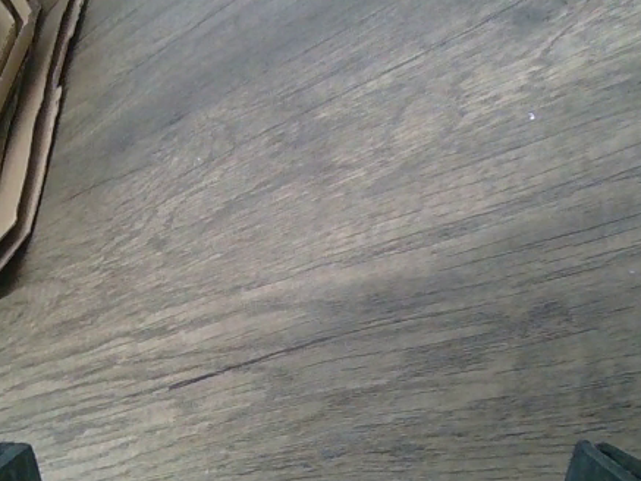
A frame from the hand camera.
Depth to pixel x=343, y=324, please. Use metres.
0.196 m
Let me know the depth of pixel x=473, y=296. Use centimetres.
17.6 cm
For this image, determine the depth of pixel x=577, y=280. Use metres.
0.161 m
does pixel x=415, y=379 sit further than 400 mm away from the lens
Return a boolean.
false
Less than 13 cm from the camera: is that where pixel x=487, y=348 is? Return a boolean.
false
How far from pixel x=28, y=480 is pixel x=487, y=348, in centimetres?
12.2 cm
